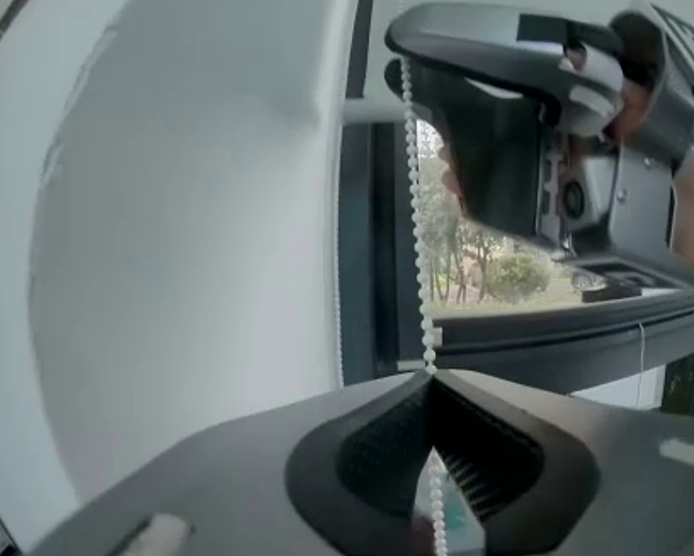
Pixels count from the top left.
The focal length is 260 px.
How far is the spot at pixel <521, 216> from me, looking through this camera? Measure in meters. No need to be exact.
about 0.10 meters

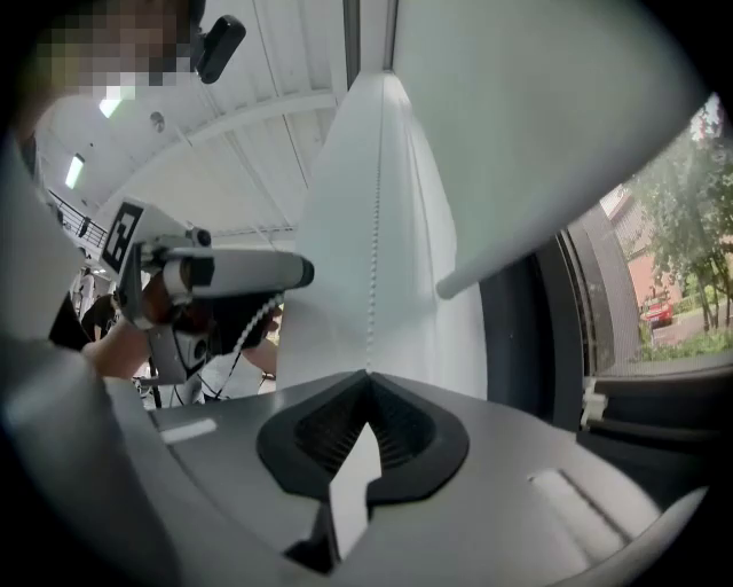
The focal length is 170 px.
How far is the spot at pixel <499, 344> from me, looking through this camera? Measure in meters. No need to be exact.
about 0.14 meters

